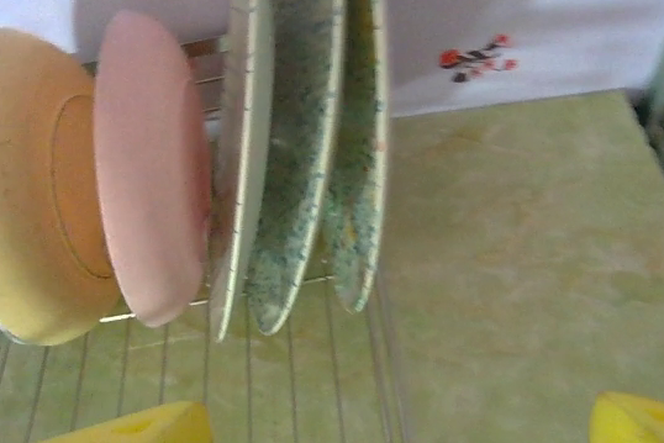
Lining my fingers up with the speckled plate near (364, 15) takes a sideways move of 0.012 m to the left.
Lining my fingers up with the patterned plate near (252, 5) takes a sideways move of 0.055 m to the left.
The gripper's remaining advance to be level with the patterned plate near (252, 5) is 0.134 m.
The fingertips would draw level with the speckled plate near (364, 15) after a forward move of 0.127 m.
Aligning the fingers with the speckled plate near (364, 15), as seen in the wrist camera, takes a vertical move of 0.070 m up.
